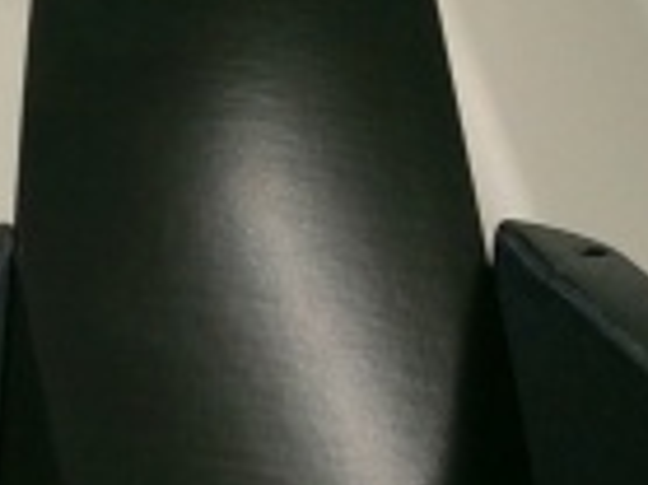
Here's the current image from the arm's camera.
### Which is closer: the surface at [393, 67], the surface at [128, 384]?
the surface at [128, 384]

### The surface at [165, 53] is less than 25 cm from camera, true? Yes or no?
yes

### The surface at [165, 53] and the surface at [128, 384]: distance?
3.9 cm

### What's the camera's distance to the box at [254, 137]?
10.5 cm

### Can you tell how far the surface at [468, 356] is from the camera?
9.7 cm

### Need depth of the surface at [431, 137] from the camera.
10.9 cm

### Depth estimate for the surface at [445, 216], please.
10.3 cm

